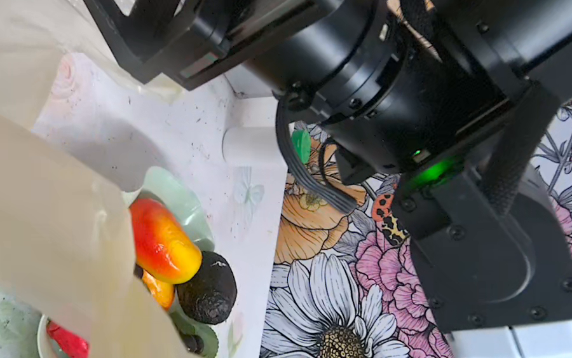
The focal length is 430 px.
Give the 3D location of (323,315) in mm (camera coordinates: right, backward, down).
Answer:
(58, -820, 235)

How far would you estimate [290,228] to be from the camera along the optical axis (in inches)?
34.94

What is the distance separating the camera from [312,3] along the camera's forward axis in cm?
14.5

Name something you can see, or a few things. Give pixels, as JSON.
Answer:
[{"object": "strawberry", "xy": [68, 344]}]

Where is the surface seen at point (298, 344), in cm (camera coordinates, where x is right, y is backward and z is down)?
(1.5, -81.4, 28.9)

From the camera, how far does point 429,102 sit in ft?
0.71

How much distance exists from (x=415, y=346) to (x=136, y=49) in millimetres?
712

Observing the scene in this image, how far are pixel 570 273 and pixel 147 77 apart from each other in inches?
8.02

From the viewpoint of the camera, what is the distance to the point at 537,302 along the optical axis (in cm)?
22.0

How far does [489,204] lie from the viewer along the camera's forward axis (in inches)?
7.95

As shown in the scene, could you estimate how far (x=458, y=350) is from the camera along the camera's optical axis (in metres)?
0.24

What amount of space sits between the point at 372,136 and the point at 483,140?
43 mm

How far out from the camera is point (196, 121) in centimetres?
50.3

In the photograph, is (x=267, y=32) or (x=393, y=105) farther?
(x=393, y=105)

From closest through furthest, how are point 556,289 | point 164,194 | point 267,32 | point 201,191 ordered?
point 267,32 → point 556,289 → point 164,194 → point 201,191

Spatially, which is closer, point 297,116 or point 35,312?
point 297,116

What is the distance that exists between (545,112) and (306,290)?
682mm

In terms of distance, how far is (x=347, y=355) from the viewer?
31.14 inches
